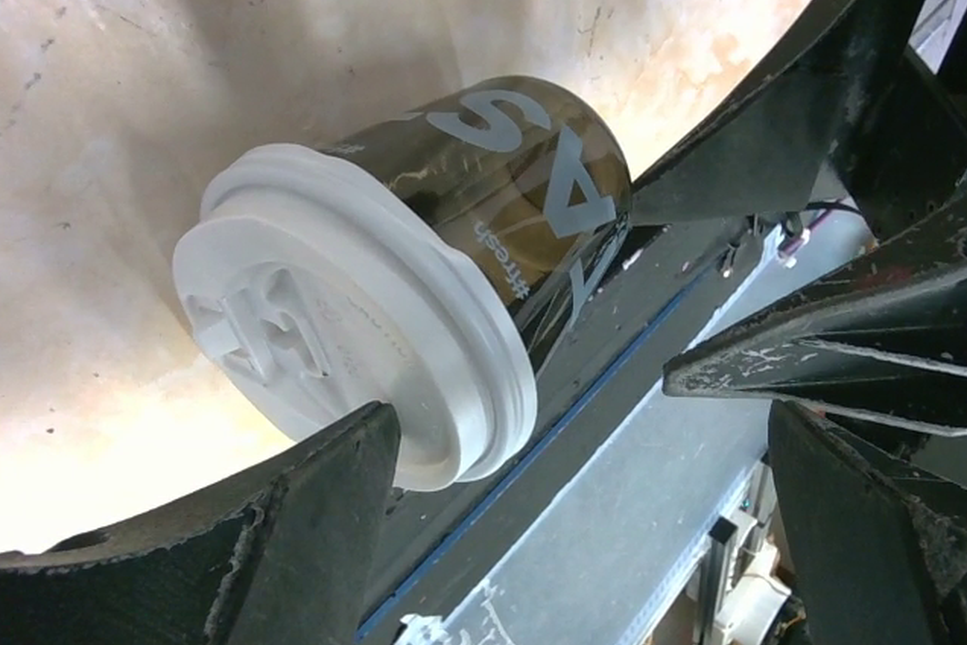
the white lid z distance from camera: 12.4 centimetres
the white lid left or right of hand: left
